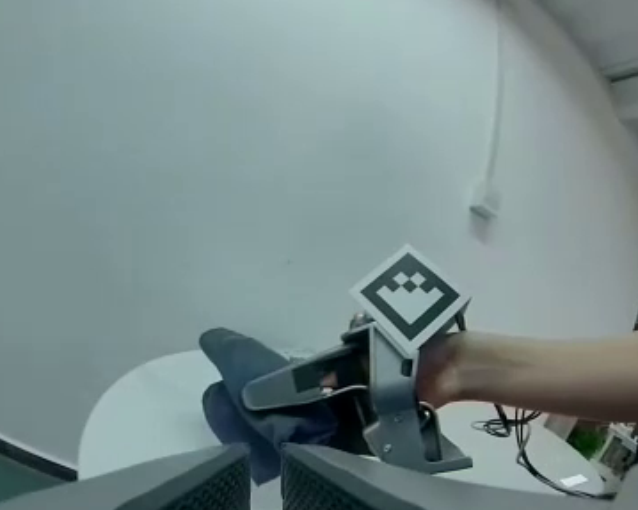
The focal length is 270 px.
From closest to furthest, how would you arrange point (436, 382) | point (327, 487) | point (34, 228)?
point (327, 487), point (436, 382), point (34, 228)

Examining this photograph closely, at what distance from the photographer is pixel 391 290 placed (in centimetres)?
19.1

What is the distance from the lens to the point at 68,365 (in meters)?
0.508

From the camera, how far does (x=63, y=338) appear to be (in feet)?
1.654

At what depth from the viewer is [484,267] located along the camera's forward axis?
0.838 m

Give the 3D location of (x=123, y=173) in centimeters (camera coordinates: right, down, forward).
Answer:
(-45.9, -22.3, 55.0)

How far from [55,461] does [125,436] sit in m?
0.878

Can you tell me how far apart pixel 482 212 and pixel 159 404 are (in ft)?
3.118

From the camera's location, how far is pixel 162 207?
0.580 meters

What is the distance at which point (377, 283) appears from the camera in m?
0.196

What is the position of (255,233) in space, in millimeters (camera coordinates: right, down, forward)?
(-152, -55, 643)

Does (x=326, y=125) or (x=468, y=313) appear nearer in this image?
(x=326, y=125)

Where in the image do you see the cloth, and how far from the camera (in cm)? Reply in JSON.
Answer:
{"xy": [239, 391], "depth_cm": 20.8}

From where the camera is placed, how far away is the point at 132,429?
0.723 feet

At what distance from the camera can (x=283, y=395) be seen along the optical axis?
0.187 m

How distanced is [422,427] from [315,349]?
21.75 inches

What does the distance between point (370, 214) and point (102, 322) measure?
0.765 metres
